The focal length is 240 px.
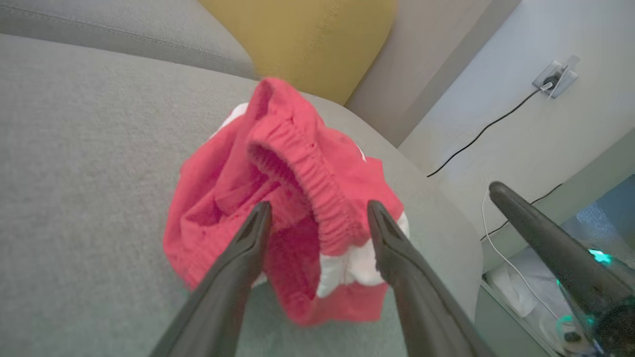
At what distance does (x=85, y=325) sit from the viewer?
0.298ft

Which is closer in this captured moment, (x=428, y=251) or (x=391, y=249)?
(x=391, y=249)

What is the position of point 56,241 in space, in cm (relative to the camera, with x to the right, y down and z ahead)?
(-11.7, 2.4, 10.3)

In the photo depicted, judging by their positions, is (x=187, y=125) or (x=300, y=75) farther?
(x=300, y=75)

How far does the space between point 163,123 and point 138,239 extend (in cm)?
11.3

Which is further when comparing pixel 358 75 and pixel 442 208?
pixel 358 75

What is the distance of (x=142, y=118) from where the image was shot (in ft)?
0.61

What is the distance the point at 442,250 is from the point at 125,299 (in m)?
0.37

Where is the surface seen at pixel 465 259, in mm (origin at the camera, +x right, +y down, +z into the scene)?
(238, 113, 385)

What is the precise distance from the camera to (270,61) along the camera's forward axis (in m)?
0.62

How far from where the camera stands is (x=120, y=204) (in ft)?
0.43

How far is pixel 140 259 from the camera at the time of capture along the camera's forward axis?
0.12m

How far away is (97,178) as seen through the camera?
0.436 feet

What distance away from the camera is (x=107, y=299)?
0.10m

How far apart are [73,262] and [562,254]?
0.738 feet

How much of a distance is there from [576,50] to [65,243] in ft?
3.67

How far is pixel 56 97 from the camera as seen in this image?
157 mm
